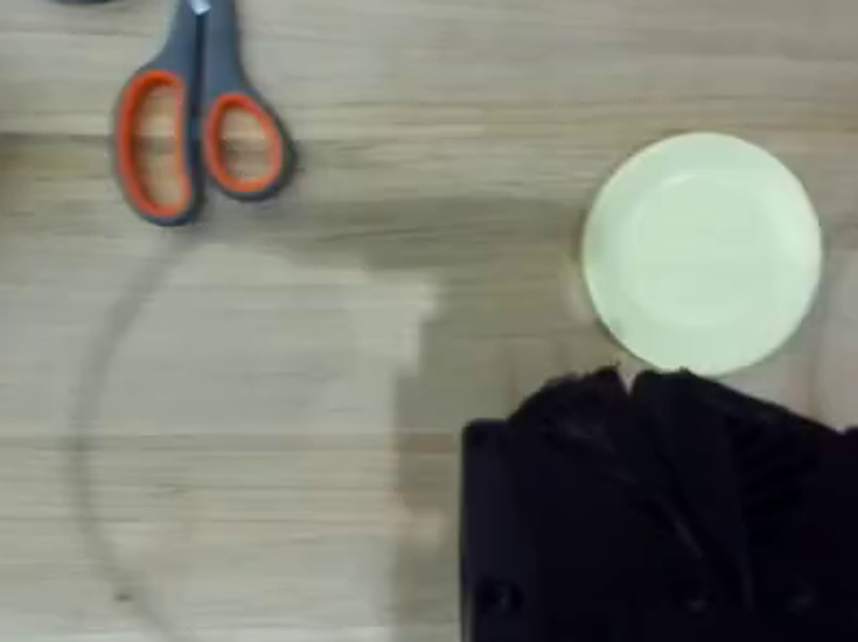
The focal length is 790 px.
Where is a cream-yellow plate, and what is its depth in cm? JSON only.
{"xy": [704, 253], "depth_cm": 38.2}
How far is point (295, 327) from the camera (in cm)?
37.3
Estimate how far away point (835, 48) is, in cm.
38.7
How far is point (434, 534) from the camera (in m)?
0.380
